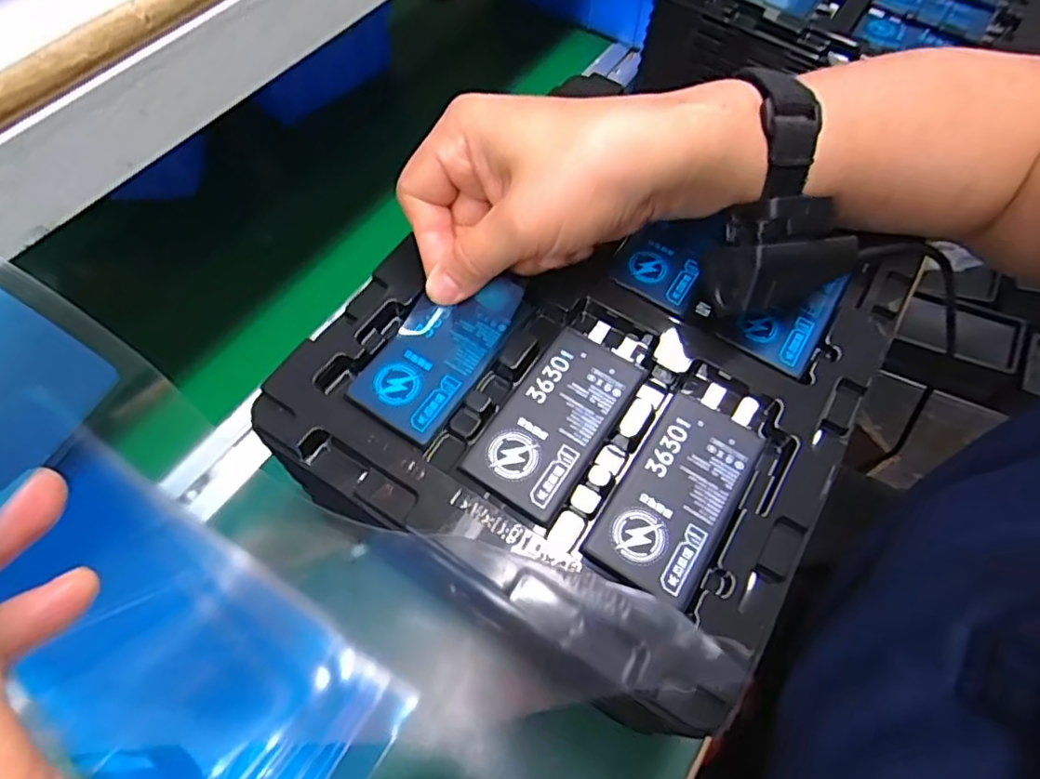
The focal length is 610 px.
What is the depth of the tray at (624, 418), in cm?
27.5
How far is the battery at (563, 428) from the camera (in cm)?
26.1
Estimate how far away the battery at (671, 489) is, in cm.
24.8
